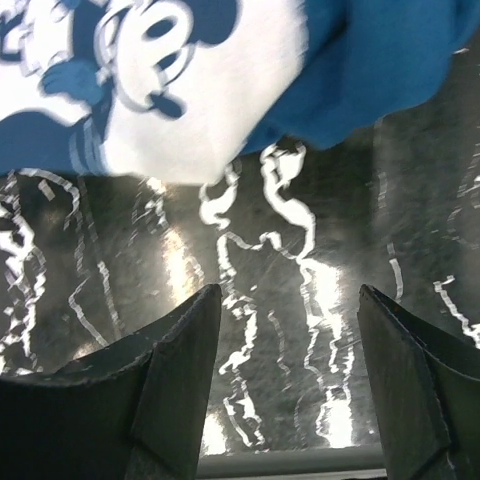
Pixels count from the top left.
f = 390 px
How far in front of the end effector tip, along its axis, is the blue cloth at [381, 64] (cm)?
approximately 7.6cm
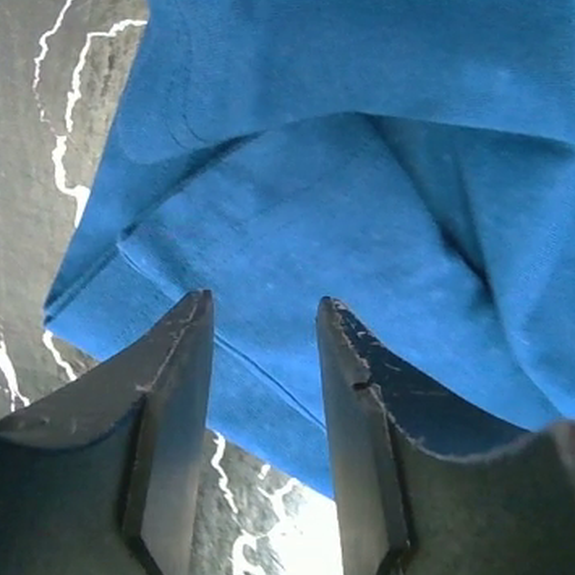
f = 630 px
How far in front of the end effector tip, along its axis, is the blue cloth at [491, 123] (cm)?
approximately 2.5cm
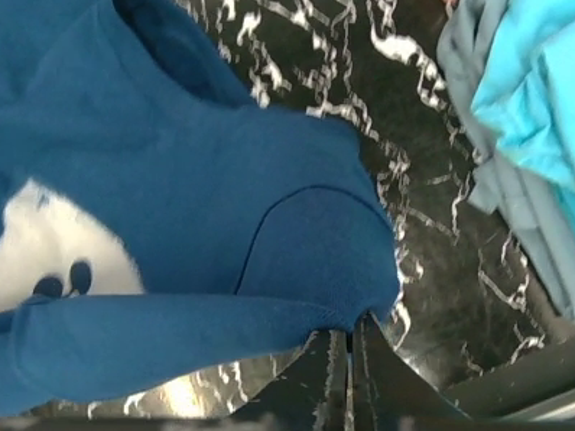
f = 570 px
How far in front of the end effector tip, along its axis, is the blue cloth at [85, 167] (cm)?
approximately 20.3cm
